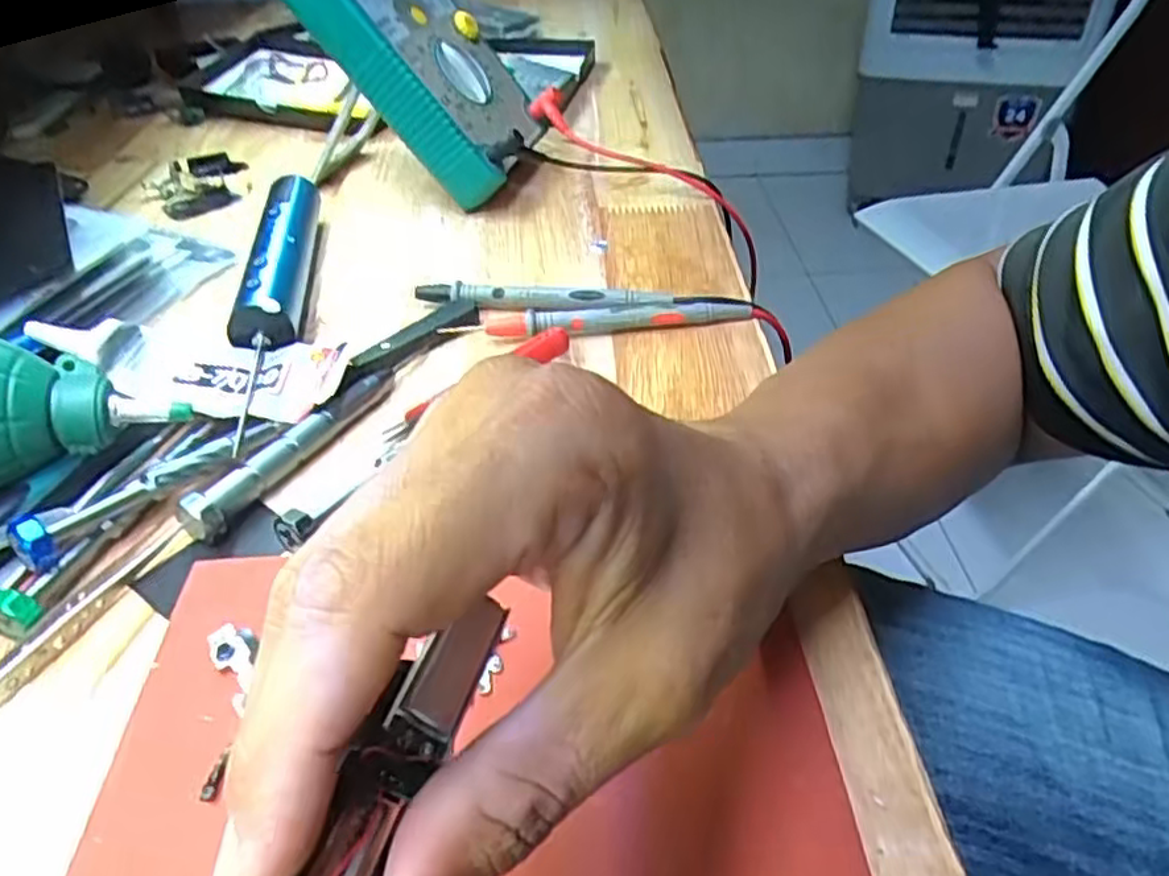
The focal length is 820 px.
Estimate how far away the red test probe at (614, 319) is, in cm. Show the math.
Opposite edges: (440, 329), (754, 313)
Actual size across the line of sight ≈ 15.1 cm
Apparent size = √((754 - 440)² + (329 - 313)²) = 314 px
Distance = focal length × actual size / apparent size = 820 × 15.1 / 314 = 39.4 cm
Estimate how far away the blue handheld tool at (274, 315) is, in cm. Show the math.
Opposite edges: (316, 185), (232, 455)
Actual size across the line of sight ≈ 13.8 cm
Apparent size = √((316 - 232)² + (455 - 185)²) = 283 px
Distance = focal length × actual size / apparent size = 820 × 13.8 / 283 = 40.0 cm
